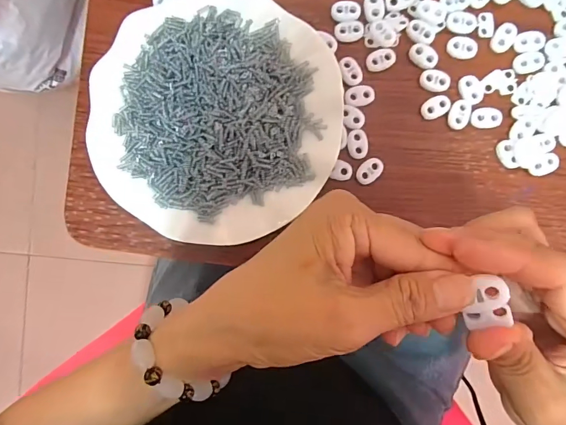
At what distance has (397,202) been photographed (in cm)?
31.5

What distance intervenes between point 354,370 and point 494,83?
298 millimetres

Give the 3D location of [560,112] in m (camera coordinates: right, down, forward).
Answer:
(0.212, -0.077, 0.305)

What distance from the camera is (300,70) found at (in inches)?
11.66

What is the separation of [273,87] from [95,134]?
137 millimetres

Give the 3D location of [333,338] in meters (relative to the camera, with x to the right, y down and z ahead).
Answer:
(0.019, 0.048, 0.152)

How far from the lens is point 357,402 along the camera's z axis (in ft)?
1.329

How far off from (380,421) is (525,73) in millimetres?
342

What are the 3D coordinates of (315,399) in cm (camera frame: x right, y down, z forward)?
(3.2, 18.5, 39.7)

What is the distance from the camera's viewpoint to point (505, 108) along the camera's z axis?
12.17 inches

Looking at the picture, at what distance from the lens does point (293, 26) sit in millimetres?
293

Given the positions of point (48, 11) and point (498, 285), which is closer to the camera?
point (498, 285)

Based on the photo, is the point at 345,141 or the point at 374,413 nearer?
the point at 345,141

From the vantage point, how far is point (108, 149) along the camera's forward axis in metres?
0.297

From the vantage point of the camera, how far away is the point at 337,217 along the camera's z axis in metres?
0.172

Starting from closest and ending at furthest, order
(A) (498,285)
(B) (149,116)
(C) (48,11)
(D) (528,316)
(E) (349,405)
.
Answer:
(A) (498,285)
(D) (528,316)
(B) (149,116)
(E) (349,405)
(C) (48,11)

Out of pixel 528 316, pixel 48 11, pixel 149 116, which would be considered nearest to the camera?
pixel 528 316

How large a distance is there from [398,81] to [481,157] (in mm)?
89

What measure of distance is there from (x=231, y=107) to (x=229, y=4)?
78 millimetres

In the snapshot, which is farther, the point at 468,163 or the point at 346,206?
the point at 468,163

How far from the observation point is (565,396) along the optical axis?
178 mm

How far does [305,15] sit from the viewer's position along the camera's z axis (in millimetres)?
311

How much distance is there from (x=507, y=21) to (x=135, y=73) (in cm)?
28.7
